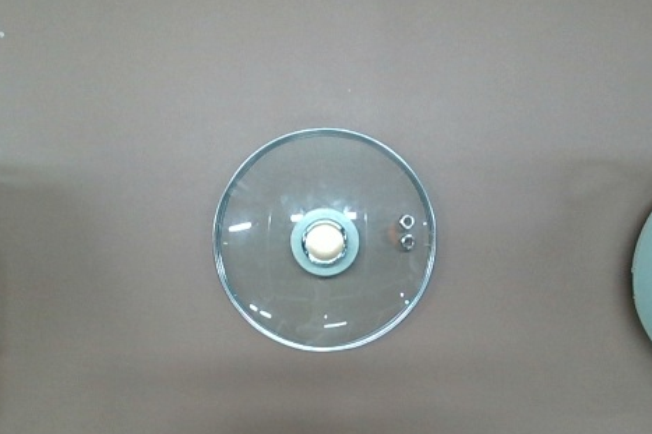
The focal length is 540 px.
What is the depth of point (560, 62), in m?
0.57
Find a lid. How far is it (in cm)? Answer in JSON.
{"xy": [326, 226], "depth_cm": 54.4}
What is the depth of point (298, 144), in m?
0.58
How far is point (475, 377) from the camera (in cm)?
59.2
